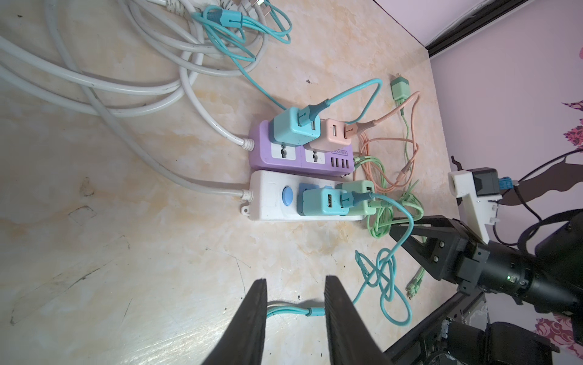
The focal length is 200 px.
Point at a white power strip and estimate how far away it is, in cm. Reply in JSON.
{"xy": [266, 208], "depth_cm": 21.8}
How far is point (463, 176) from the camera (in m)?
0.27
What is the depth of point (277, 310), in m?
0.23
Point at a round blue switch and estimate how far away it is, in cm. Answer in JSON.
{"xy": [288, 194], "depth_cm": 23.5}
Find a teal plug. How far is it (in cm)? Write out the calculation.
Pixel: (320, 200)
Opposite edges: (302, 202), (341, 201)
Apparent span = √((341 − 302)² + (202 − 201)²) = 39 px
Physical span ≈ 4.2 cm
Distance = focal length × physical span / apparent span = 200 × 4.2 / 39 = 21.5 cm
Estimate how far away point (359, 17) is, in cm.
46.7
